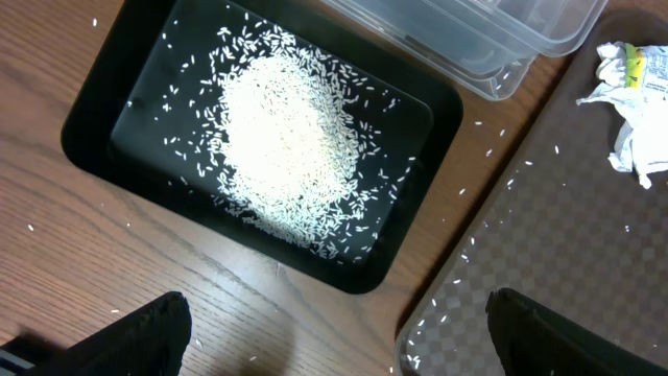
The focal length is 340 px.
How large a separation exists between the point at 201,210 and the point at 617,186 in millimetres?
390

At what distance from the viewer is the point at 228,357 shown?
305 millimetres

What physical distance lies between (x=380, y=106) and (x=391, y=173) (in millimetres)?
62

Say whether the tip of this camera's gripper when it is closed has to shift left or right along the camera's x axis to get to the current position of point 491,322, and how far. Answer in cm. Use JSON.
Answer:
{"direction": "right", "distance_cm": 4.3}

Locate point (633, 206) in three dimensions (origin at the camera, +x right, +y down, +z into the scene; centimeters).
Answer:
(28.7, 1.7, 32.5)

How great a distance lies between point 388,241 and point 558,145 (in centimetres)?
18.7

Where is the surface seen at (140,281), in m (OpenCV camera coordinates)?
(-0.174, 0.082, 0.297)

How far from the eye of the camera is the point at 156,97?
289 millimetres

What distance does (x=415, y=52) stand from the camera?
301 mm

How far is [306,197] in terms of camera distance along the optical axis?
301 mm

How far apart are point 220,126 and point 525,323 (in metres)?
0.28

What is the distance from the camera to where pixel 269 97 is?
0.970 ft

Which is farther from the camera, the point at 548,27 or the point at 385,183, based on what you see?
the point at 385,183

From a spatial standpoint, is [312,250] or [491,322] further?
[312,250]

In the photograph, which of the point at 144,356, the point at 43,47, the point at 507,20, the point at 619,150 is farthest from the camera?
the point at 619,150

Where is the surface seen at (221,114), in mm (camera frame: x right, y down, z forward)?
(-100, -64, 293)

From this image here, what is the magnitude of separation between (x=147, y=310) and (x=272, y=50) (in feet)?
0.86

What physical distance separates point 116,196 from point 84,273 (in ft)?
0.24

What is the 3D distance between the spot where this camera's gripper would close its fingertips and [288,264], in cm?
19.7

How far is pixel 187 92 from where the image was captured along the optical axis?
0.29 metres

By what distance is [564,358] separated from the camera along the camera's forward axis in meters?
0.06

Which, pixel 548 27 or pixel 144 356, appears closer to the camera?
pixel 144 356

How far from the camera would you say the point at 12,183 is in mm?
286

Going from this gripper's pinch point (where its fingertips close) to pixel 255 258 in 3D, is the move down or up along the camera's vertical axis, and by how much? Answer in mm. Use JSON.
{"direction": "down", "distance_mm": 29}

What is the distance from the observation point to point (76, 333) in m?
0.29

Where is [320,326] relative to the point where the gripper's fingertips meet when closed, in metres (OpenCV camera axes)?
(-0.014, 0.092, 0.215)

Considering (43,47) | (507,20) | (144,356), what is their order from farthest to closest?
(43,47), (507,20), (144,356)
